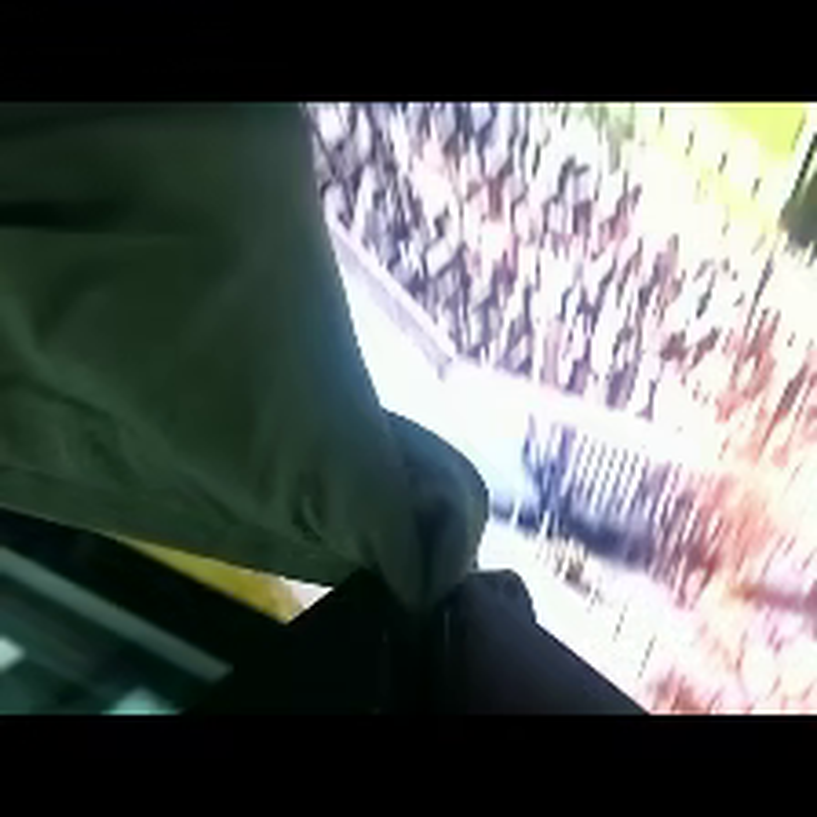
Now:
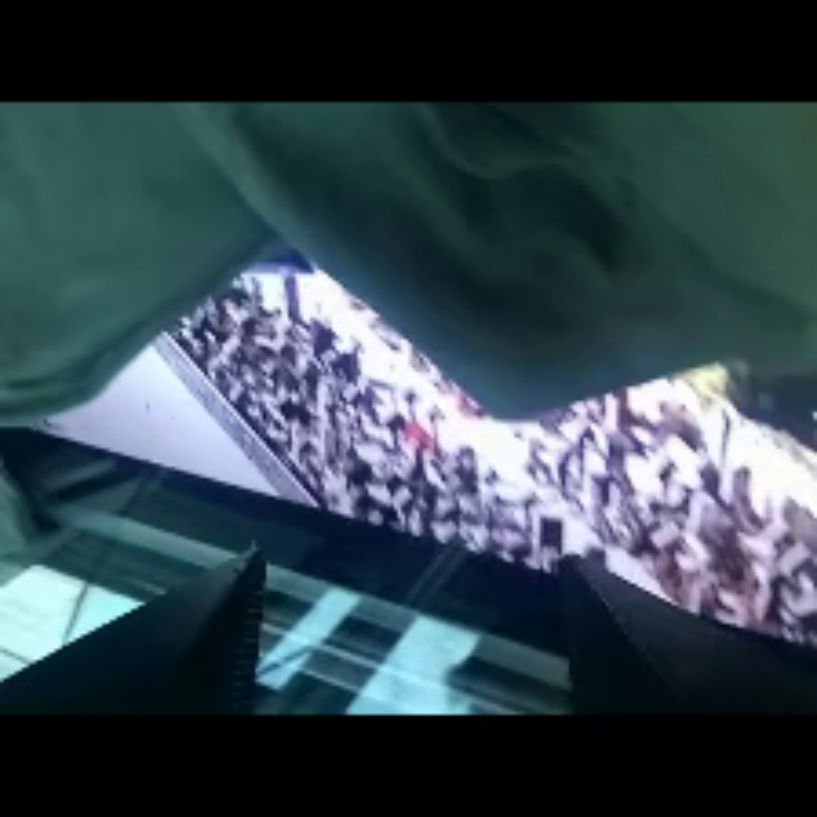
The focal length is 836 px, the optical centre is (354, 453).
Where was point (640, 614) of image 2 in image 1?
on the gripper
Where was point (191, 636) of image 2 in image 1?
on the gripper
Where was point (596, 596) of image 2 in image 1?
on the gripper
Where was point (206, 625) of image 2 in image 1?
on the gripper
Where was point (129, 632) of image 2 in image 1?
on the gripper
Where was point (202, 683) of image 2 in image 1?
on the gripper
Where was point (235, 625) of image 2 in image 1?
on the gripper
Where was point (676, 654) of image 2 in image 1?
on the gripper
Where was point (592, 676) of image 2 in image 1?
on the gripper
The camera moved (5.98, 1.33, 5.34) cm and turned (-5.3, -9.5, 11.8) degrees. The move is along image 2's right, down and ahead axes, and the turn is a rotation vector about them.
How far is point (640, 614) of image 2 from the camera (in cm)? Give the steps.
In image 1: it moves with the camera, so can't triangulate
Estimated depth ≈ 13.2 cm
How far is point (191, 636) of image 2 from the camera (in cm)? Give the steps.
In image 1: it moves with the camera, so can't triangulate
Estimated depth ≈ 12.4 cm
